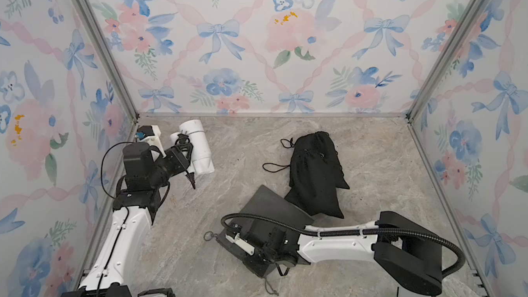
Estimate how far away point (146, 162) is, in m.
0.629
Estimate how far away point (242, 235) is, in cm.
68.1
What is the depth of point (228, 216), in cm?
66.0
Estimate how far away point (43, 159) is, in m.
0.732
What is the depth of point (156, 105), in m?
1.235
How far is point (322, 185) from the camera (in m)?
0.915
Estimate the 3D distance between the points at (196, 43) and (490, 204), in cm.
104.5
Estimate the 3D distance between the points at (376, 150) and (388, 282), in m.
0.476
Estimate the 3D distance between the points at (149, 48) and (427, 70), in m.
1.023
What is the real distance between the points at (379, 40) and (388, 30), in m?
0.041
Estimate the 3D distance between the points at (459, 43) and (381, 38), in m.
0.251
